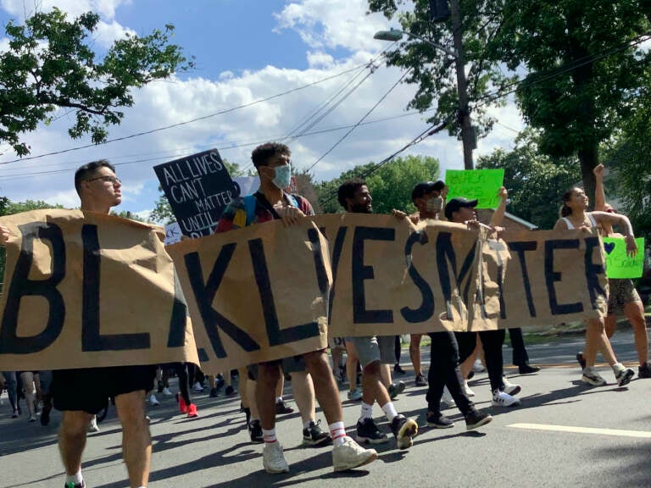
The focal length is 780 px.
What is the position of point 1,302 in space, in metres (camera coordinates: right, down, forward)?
(-1.70, 0.31, 4.08)

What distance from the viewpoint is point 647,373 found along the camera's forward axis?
7023 millimetres

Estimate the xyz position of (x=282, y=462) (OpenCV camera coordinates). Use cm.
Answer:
(-27, 136, 483)

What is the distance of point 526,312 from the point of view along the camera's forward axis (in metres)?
6.79

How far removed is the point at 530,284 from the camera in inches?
272

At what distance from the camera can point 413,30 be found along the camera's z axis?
30406 mm

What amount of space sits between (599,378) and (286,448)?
299 cm

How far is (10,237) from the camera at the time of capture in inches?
160

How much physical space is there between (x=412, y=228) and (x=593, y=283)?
2.19 meters

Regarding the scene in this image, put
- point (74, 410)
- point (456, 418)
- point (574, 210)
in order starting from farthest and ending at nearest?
point (574, 210) → point (456, 418) → point (74, 410)

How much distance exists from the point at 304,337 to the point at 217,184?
5.70 m

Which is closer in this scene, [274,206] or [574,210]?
[274,206]

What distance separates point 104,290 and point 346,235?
6.60 ft

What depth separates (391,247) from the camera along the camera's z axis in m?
5.81

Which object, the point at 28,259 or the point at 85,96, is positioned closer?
the point at 28,259

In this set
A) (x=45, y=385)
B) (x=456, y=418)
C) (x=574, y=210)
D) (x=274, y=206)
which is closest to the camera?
(x=274, y=206)

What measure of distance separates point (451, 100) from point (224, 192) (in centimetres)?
2045

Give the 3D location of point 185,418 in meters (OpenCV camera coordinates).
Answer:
(-1.60, 1.98, 8.86)

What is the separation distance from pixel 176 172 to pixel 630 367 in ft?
19.7

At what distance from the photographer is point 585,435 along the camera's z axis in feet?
15.7

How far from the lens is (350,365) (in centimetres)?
806

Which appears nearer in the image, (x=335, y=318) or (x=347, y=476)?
(x=347, y=476)

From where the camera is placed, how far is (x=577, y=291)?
7.05 m
